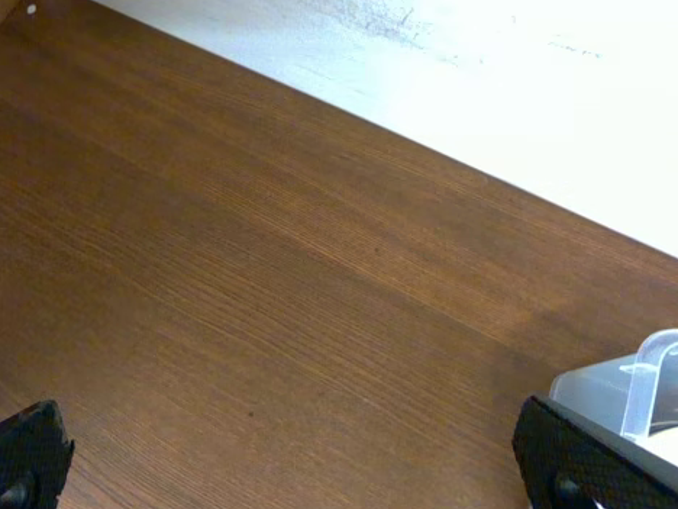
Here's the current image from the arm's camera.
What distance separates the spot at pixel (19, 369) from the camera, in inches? 15.2
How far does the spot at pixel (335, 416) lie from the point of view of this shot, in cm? 40.1
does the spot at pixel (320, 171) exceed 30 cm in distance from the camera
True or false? True.
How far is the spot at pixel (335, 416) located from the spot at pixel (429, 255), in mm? 169
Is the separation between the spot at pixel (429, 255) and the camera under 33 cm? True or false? False.
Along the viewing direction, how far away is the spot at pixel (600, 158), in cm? 39.5
